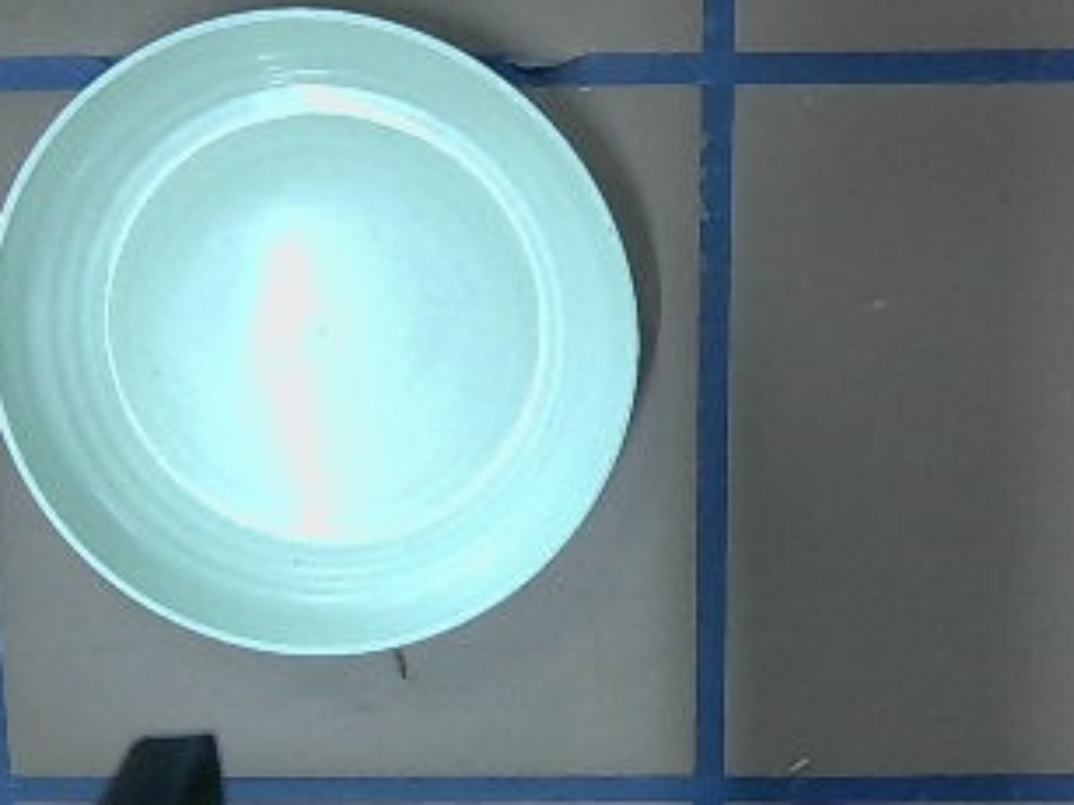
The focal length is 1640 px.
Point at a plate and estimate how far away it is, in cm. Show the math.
Location: (313, 302)
Opposite edges: (311, 12), (311, 652)
Apparent size = 652 - 12 = 640 px
Actual size ≈ 19.9 cm
Depth = focal length · actual size / apparent size = 1640 · 19.9 / 640 = 51.0 cm
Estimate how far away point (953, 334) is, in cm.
51.4
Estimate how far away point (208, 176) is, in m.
0.501
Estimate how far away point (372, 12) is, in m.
0.497
